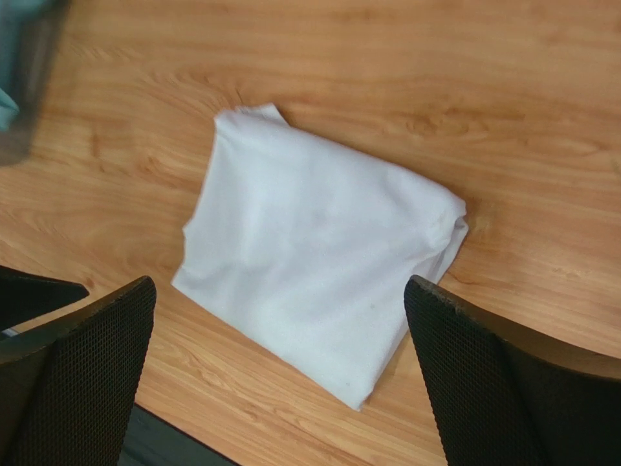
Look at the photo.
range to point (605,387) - 5.9 cm
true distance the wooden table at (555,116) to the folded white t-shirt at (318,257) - 20.2 cm
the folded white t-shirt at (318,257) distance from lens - 35.4 cm
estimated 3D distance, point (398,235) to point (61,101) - 45.0 cm
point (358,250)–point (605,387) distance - 28.3 cm
